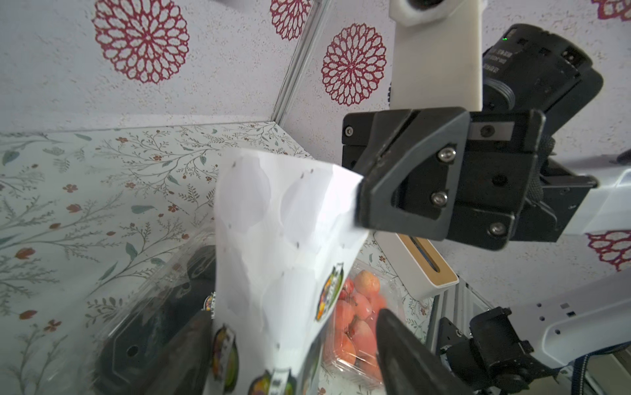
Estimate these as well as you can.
Query: Please estimate how far point (149, 123) lies from the orange-red box at (358, 318).
Result: about 588 millimetres
Query: Measured from the camera, is the orange-red box at (358, 318) farther than point (156, 317)?
Result: yes
Query: Which is closer to where the photo was taken from, point (364, 96) or point (251, 23)?
Result: point (251, 23)
Query: Check whether point (233, 16) lies at a greater depth than point (166, 375).
Result: yes
Query: How much distance lies between point (251, 23) and point (364, 96), point to point?
Result: about 367 millimetres
Query: I need the actual distance from point (156, 317) to point (166, 375), not the on-screen one.
Result: about 192 millimetres
Query: Depth estimate for point (183, 90), please.
Result: about 545 millimetres
Query: Find the depth of point (149, 123).
Result: about 522 millimetres
